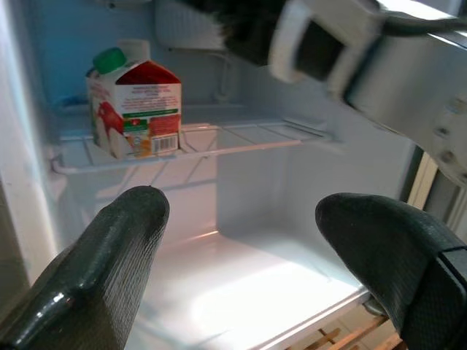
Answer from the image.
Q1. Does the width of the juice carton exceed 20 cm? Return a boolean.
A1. False

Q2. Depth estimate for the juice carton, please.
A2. Approx. 28 cm.

